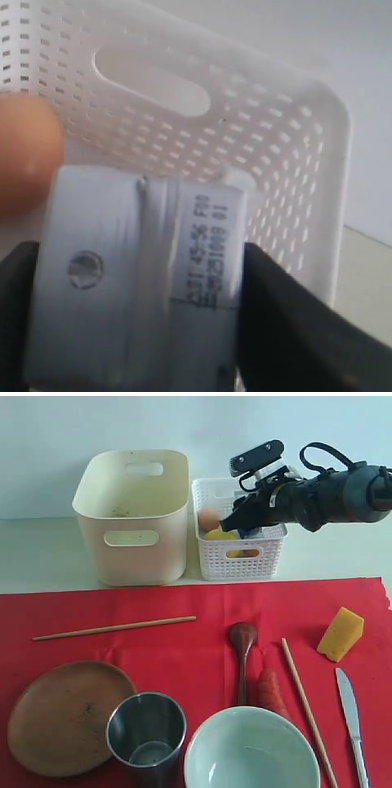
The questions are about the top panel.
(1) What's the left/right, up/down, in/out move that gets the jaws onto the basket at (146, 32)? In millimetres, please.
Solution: To get to the basket at (146, 32): 4 millimetres right, 51 millimetres up and 85 millimetres forward.
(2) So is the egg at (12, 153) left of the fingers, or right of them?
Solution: It's left for the egg at (12, 153).
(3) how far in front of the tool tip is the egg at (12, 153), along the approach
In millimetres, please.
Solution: Still 77 millimetres.
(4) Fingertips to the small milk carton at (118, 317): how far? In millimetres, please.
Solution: 30 millimetres from the fingertips.
